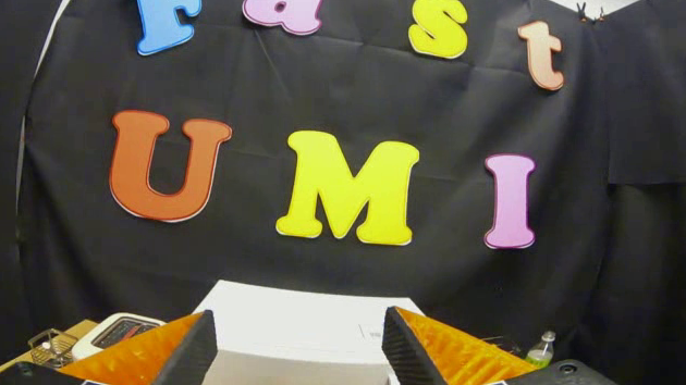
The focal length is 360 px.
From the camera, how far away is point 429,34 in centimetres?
84.4

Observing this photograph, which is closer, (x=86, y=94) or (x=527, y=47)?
(x=86, y=94)

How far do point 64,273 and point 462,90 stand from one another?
1.189 metres

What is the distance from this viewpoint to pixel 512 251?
85.0 centimetres

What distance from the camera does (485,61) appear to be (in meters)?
0.873

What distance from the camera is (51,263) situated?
65.2 centimetres

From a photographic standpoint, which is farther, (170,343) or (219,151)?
(219,151)

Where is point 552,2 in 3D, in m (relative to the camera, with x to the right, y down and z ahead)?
(0.778, -0.733, 0.900)

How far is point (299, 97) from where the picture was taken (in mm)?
800

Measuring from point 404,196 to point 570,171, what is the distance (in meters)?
0.537

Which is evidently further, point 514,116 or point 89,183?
point 514,116

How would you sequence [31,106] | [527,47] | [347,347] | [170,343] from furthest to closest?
[527,47], [31,106], [347,347], [170,343]

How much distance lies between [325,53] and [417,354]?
837 mm

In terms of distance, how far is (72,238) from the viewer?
0.660 meters

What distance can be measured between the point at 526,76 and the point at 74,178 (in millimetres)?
1258

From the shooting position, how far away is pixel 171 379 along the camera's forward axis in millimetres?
85

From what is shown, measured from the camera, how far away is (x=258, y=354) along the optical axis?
1.247ft

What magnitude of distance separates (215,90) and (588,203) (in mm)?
1116

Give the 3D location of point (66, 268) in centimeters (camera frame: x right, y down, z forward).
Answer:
(-69.3, 24.2, 66.7)

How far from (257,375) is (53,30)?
3.394 ft

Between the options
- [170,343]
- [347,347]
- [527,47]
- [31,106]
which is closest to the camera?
[170,343]

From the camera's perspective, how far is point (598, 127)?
874 mm

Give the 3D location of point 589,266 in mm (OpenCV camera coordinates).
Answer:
(786, 284, 883)
